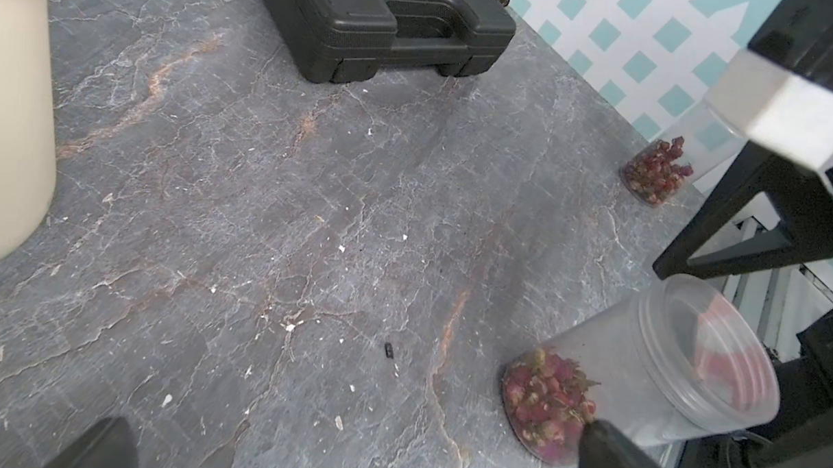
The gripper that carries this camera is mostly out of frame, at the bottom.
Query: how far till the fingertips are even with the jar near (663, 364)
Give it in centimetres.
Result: about 8.8 cm
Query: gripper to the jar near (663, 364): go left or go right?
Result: right
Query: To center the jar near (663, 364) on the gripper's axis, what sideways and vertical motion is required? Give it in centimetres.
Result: 14.0 cm right; 7.3 cm down
